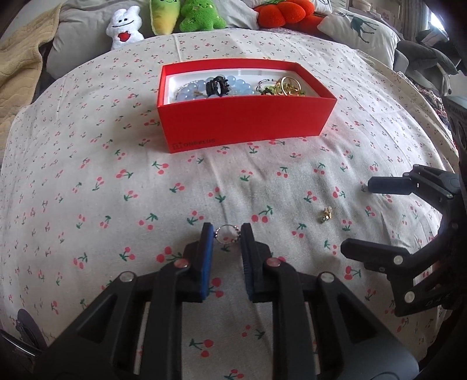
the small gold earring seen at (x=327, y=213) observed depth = 136 mm.
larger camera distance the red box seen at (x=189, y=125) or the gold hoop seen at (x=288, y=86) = The gold hoop.
